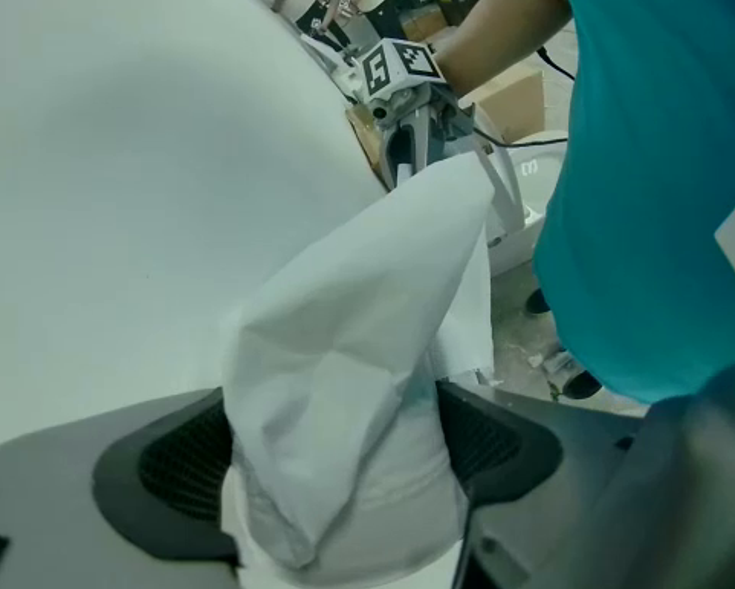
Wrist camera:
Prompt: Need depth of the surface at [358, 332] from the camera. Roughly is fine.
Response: The distance from the camera to the surface at [358, 332] is 9 cm.

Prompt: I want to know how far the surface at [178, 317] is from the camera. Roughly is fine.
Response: The surface at [178, 317] is at a depth of 10 cm.

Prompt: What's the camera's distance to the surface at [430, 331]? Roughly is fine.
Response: The image puts the surface at [430, 331] at a depth of 9 cm.

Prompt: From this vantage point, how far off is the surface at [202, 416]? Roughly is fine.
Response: From the viewpoint of this photo, the surface at [202, 416] is 6 cm away.

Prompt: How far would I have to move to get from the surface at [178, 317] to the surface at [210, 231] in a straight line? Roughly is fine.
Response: As the crow flies, the surface at [178, 317] to the surface at [210, 231] is 7 cm.

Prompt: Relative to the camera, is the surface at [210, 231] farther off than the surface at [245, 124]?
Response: no

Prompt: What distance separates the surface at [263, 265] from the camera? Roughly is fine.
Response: The camera sees the surface at [263, 265] at a depth of 16 cm.

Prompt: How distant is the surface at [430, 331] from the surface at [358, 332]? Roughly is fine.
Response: The Euclidean distance from the surface at [358, 332] to the surface at [430, 331] measures 3 cm.

